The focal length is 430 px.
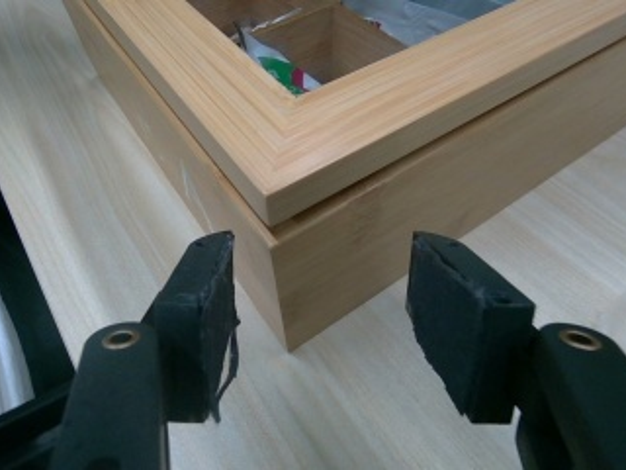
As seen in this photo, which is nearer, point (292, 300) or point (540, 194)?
point (292, 300)

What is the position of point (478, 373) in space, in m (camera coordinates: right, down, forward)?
(0.028, 0.023, 0.074)

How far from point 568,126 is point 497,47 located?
0.07 meters

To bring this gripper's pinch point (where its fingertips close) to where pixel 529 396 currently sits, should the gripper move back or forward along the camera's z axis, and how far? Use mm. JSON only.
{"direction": "back", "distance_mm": 42}

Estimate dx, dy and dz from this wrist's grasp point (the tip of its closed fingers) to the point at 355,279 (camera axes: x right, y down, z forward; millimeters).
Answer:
(13, 9, 37)

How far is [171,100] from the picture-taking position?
106mm

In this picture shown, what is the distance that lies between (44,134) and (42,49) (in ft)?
0.31

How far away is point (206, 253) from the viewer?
3.36 inches

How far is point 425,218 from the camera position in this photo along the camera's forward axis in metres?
0.14

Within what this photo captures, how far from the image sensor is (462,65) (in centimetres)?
11.8

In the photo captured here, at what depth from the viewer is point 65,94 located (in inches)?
10.19

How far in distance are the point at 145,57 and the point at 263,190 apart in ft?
0.17

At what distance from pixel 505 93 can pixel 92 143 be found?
0.688ft

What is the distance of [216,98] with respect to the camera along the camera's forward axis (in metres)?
0.09

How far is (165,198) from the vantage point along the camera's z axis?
209mm

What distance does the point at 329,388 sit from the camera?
156 mm

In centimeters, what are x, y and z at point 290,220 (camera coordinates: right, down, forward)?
(-0.6, -0.4, 10.7)

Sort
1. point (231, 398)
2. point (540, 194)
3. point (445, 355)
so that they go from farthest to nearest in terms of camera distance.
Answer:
point (540, 194) > point (231, 398) > point (445, 355)

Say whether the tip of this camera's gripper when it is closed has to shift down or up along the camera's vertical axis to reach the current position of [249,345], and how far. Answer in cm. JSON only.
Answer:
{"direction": "down", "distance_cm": 3.7}

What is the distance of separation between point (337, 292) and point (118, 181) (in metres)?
0.14

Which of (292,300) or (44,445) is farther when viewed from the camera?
(292,300)

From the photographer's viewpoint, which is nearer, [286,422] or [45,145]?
[286,422]

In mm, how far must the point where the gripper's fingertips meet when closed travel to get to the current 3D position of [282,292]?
19

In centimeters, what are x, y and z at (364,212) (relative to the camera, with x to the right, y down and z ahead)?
(1.4, -0.6, 12.2)

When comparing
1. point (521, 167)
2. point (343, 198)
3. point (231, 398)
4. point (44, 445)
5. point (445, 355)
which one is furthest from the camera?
point (521, 167)

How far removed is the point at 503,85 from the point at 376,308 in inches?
3.67

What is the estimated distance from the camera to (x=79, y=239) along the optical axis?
0.20m
